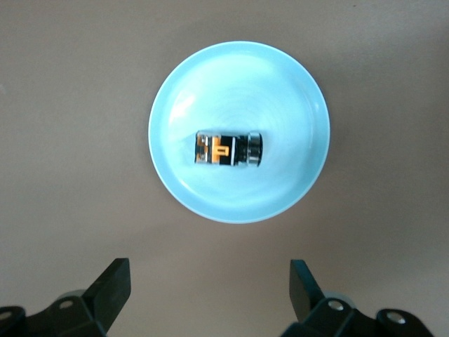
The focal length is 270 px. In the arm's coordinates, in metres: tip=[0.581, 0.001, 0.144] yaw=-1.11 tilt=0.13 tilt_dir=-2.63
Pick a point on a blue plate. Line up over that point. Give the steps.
Blue plate: pixel (234, 87)
Spot straight below the gripper: (216, 198)
Offset right in the image: about 0.022 m
Offset up in the image: about 0.120 m
Image right, in the arm's axes = (cos(yaw), sin(yaw)) = (cos(-1.11), sin(-1.11)) = (0.445, -0.896)
Image up, in the arm's axes = (-sin(yaw), cos(yaw)) = (0.896, 0.445)
Move = offset right * image right + offset up * image up = 0.022 * (0.445, -0.896) + 0.120 * (0.896, 0.445) = (0.117, 0.034) m
Goal = tip + move = (0.581, 0.001) + (0.117, 0.034) = (0.698, 0.035) m
Distance to move = sqrt(0.117^2 + 0.034^2) = 0.122 m
Lined up already (within 0.02 m)? 0.122 >= 0.02, so no
